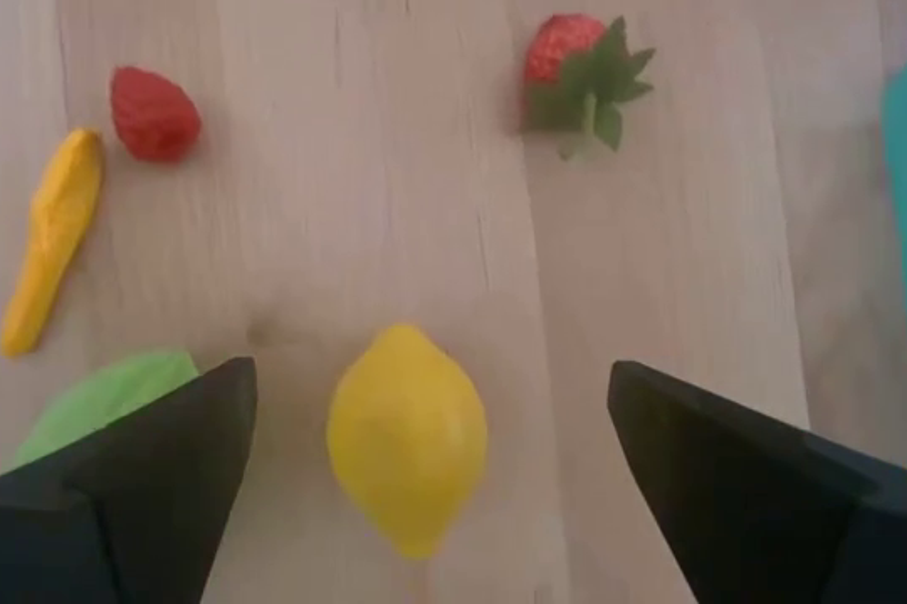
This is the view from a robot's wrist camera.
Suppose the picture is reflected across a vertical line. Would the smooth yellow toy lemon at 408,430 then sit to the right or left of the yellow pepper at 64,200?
left
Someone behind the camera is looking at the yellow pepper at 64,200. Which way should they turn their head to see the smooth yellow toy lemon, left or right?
right
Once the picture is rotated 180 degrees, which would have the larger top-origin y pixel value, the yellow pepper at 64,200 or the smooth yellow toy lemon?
the yellow pepper
